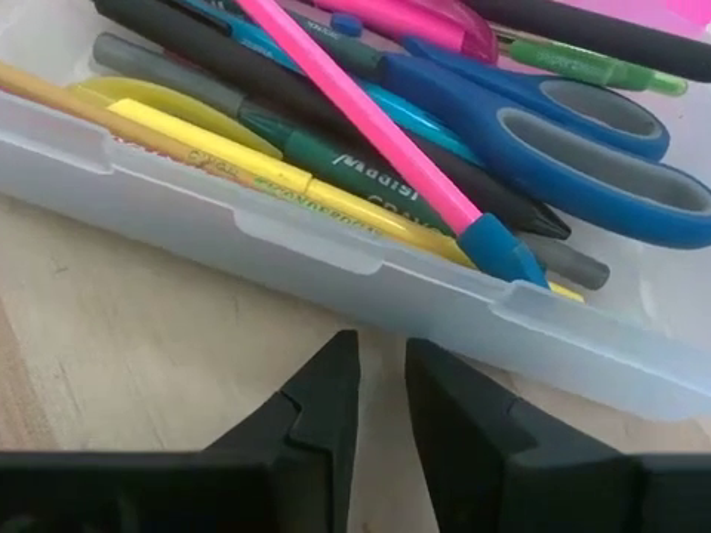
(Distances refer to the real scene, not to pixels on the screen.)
What is the distance between point [334, 230] and point [225, 58], measured point to point?
Answer:
2.2 inches.
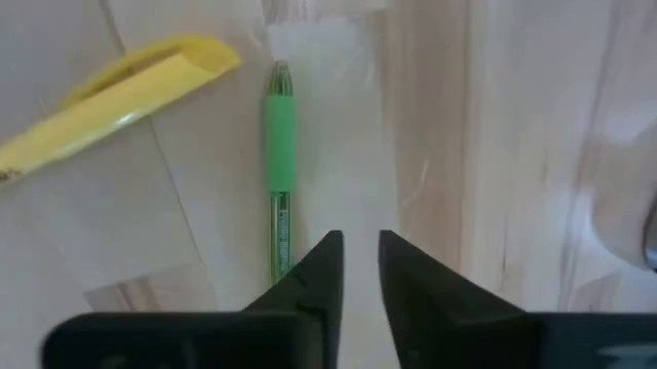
What is the distance between point [420, 235] and point [332, 264], measured point to point?
Answer:
3.9 inches.
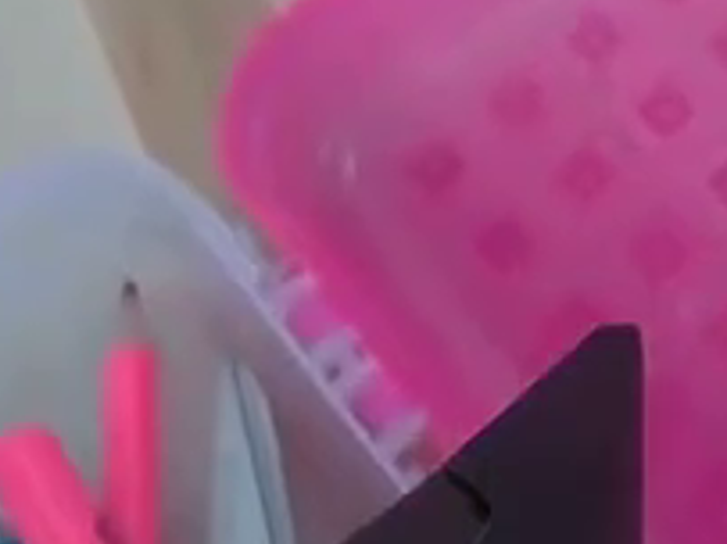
What is the distance between point [316, 1] and point [102, 216], measured point to point?
Answer:
1.8 inches.
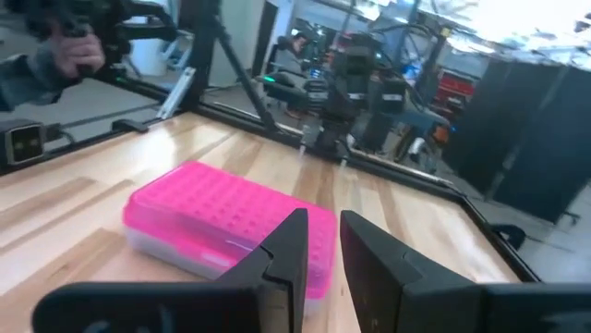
What is the distance between point [69, 135] and point [453, 104], measured point to point?
Answer:
191.0 inches.
